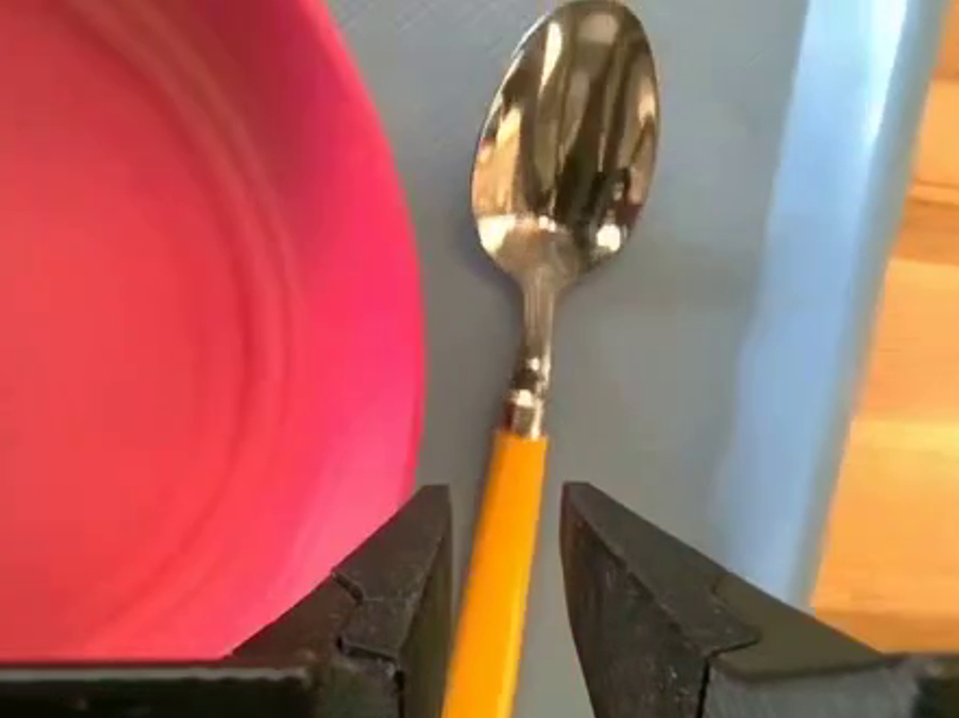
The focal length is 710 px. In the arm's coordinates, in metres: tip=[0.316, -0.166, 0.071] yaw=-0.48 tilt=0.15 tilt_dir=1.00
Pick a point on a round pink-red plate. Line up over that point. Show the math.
Round pink-red plate: pixel (44, 325)
Going straight down, the gripper lands at: (479, 399)
Gap right in the picture: about -0.102 m
Gap up in the picture: about 0.021 m
Picture right, in the arm's axes = (cos(yaw), sin(yaw)) = (cos(-0.48), sin(-0.48)) = (0.887, -0.462)
Picture up, in the arm's axes = (-sin(yaw), cos(yaw)) = (0.462, 0.887)
Move = gap right * picture right + gap up * picture up = -0.102 * (0.887, -0.462) + 0.021 * (0.462, 0.887) = (-0.081, 0.066) m
Goal = tip + move = (0.316, -0.166) + (-0.081, 0.066) = (0.235, -0.100) m
Length of the move = sqrt((-0.081)^2 + 0.066^2) = 0.104 m
Lined up already (within 0.02 m)? 0.104 >= 0.02, so no
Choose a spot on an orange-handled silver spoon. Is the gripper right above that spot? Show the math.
Orange-handled silver spoon: pixel (540, 349)
Going straight down, the gripper lands at: (479, 399)
Gap right in the picture: about 0.015 m
Gap up in the picture: about 0.015 m
Picture right, in the arm's axes = (cos(yaw), sin(yaw)) = (cos(-0.48), sin(-0.48)) = (0.887, -0.462)
Picture up, in the arm's axes = (-sin(yaw), cos(yaw)) = (0.462, 0.887)
Move = gap right * picture right + gap up * picture up = 0.015 * (0.887, -0.462) + 0.015 * (0.462, 0.887) = (0.020, 0.006) m
Goal = tip + move = (0.316, -0.166) + (0.020, 0.006) = (0.336, -0.160) m
Length of the move = sqrt(0.020^2 + 0.006^2) = 0.021 m
Lined up (within 0.02 m)? 0.021 >= 0.02, so no
